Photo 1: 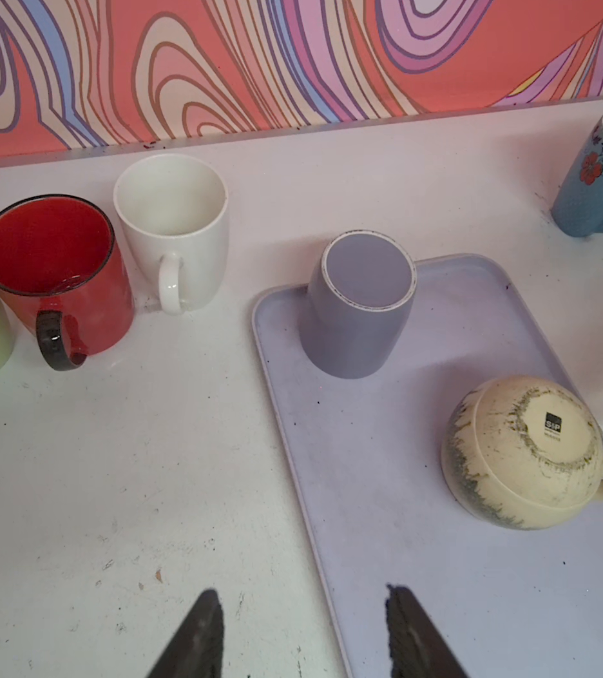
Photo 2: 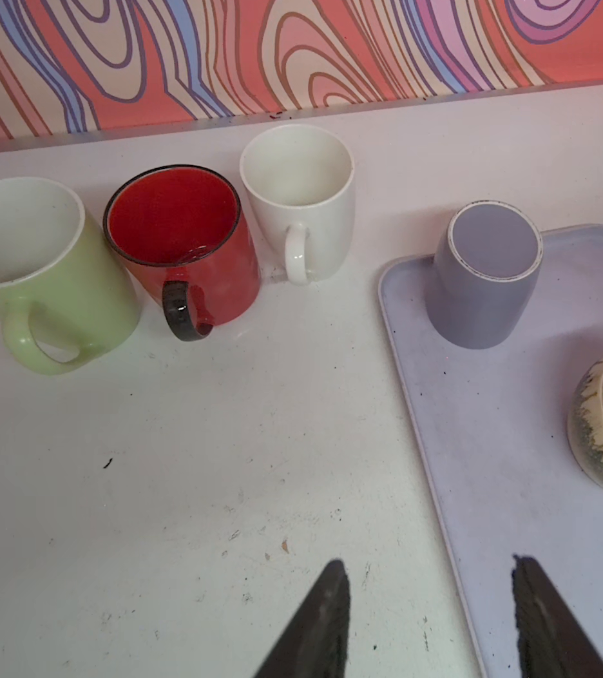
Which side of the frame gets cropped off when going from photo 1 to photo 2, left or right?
Right.
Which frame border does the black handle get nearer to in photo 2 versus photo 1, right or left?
Right.
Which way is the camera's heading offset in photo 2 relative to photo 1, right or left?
Left.
